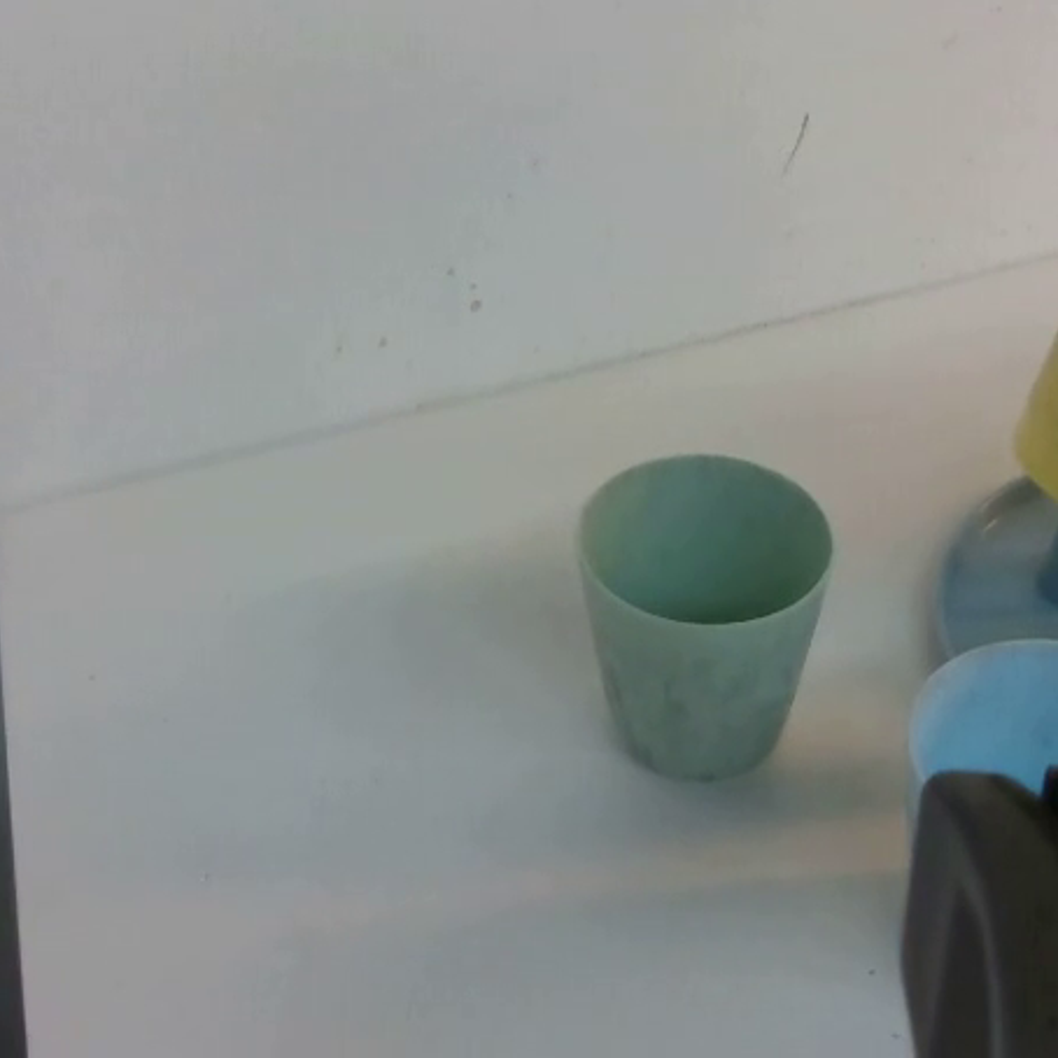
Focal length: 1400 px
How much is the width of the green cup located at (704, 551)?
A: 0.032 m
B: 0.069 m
B
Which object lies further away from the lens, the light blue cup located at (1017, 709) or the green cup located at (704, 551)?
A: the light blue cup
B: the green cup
B
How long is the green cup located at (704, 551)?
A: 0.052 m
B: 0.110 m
B
